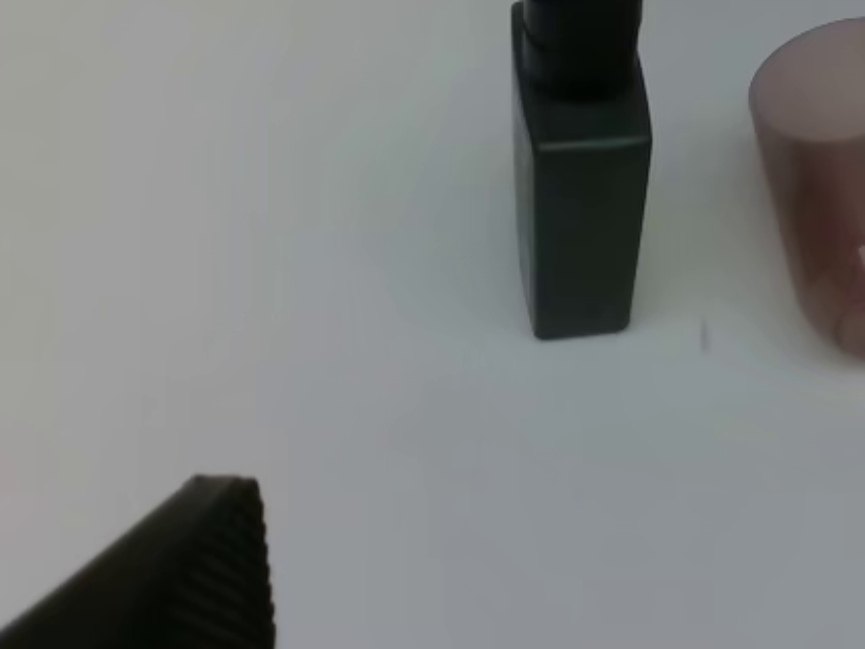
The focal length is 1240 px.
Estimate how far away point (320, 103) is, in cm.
48.0
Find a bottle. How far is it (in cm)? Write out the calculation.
Pixel: (579, 91)
Edge pixels: (516, 134), (651, 131)
Apparent span = √((651 - 516)² + (134 - 131)²) = 135 px
Actual span ≈ 3.6 cm
Distance = focal length × actual span / apparent span = 1240 × 3.6 / 135 = 33.1 cm
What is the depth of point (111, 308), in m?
0.421
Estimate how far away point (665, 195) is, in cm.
45.7
